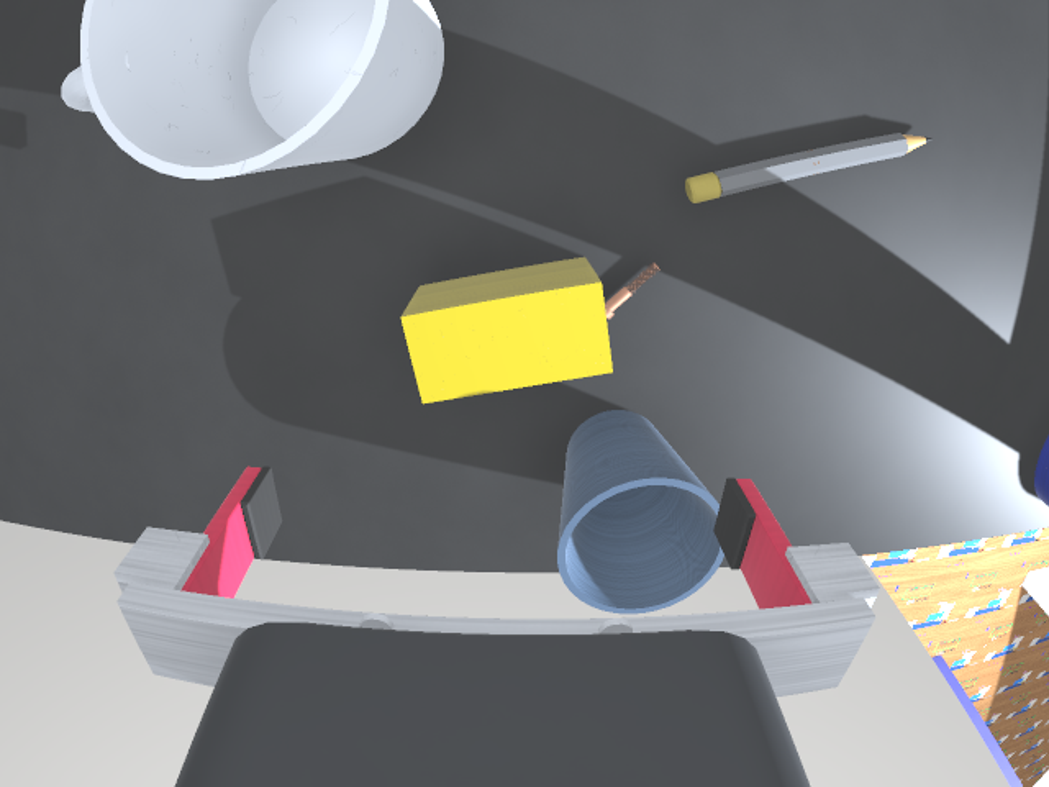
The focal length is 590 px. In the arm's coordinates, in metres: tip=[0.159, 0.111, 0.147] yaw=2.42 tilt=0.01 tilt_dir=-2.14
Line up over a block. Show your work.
Block: at (507, 330)
Going straight down, the gripper lands at: (502, 356)
Error right in the picture ≈ 0.002 m
Error up in the picture ≈ 0.010 m
Picture right, in the arm's axes = (cos(yaw), sin(yaw)) = (cos(2.42), sin(2.42)) = (-0.751, 0.661)
Picture up, in the arm's axes = (-sin(yaw), cos(yaw)) = (-0.661, -0.751)
Move = error right × picture right + error up × picture up = 0.002 × (-0.751, 0.661) + 0.010 × (-0.661, -0.751) = (-0.008, -0.006) m
Goal = tip + move = (0.159, 0.111) + (-0.008, -0.006) = (0.151, 0.105) m
Length of the move = √((-0.008)² + (-0.006)²) = 0.010 m
Lined up before the move (within 0.02 m)? 0.010 < 0.02, so yes
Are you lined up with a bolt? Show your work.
Bolt: at (628, 291)
Going straight down, the gripper lands at: (502, 356)
Error right in the picture ≈ 0.052 m
Error up in the picture ≈ 0.015 m
Picture right, in the arm's axes = (cos(yaw), sin(yaw)) = (cos(2.42), sin(2.42)) = (-0.751, 0.661)
Picture up, in the arm's axes = (-sin(yaw), cos(yaw)) = (-0.661, -0.751)
Move = error right × picture right + error up × picture up = 0.052 × (-0.751, 0.661) + 0.015 × (-0.661, -0.751) = (-0.049, 0.023) m
Goal = tip + move = (0.159, 0.111) + (-0.049, 0.023) = (0.110, 0.134) m
Length of the move = √((-0.049)² + 0.023²) = 0.054 m
Lined up (within 0.02 m)? 0.054 ≥ 0.02, so no
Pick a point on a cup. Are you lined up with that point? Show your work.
Cup: at (633, 527)
Going straight down, the gripper lands at: (502, 356)
Error right in the picture ≈ 0.062 m
Error up in the picture ≈ -0.088 m
Picture right, in the arm's axes = (cos(yaw), sin(yaw)) = (cos(2.42), sin(2.42)) = (-0.751, 0.661)
Picture up, in the arm's axes = (-sin(yaw), cos(yaw)) = (-0.661, -0.751)
Move = error right × picture right + error up × picture up = 0.062 × (-0.751, 0.661) + (-0.088) × (-0.661, -0.751) = (0.012, 0.107) m
Goal = tip + move = (0.159, 0.111) + (0.012, 0.107) = (0.171, 0.218) m
Length of the move = √(0.012² + 0.107²) = 0.108 m
Lined up (within 0.02 m)? 0.108 ≥ 0.02, so no
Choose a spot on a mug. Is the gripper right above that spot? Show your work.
Mug: at (254, 79)
Going straight down, the gripper lands at: (502, 356)
Error right in the picture ≈ -0.106 m
Error up in the picture ≈ 0.105 m
Picture right, in the arm's axes = (cos(yaw), sin(yaw)) = (cos(2.42), sin(2.42)) = (-0.751, 0.661)
Picture up, in the arm's axes = (-sin(yaw), cos(yaw)) = (-0.661, -0.751)
Move = error right × picture right + error up × picture up = -0.106 × (-0.751, 0.661) + 0.105 × (-0.661, -0.751) = (0.010, -0.149) m
Goal = tip + move = (0.159, 0.111) + (0.010, -0.149) = (0.169, -0.038) m
Length of the move = √(0.010² + (-0.149)²) = 0.149 m
Lined up (within 0.02 m)? 0.149 ≥ 0.02, so no
